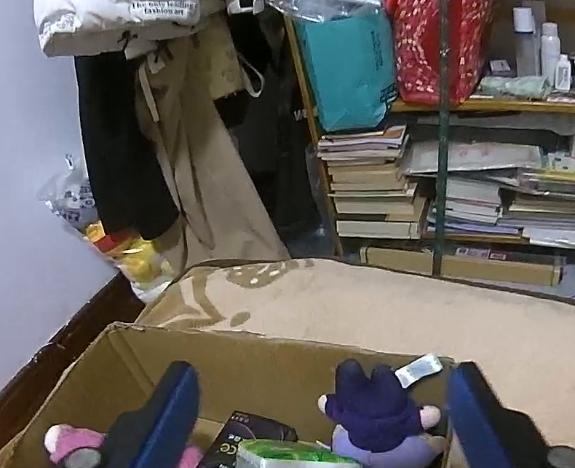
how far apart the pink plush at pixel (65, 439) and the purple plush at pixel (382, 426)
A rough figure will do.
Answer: 19 cm
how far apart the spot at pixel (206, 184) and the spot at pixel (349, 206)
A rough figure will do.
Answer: 34 cm
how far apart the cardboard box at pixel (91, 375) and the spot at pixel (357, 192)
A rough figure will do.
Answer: 82 cm
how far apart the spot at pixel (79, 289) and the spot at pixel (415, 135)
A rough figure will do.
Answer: 97 cm
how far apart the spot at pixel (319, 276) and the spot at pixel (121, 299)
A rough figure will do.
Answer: 96 cm
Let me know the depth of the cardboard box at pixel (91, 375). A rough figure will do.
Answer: 29 cm
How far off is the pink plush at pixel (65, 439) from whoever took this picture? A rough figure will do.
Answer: 23 cm
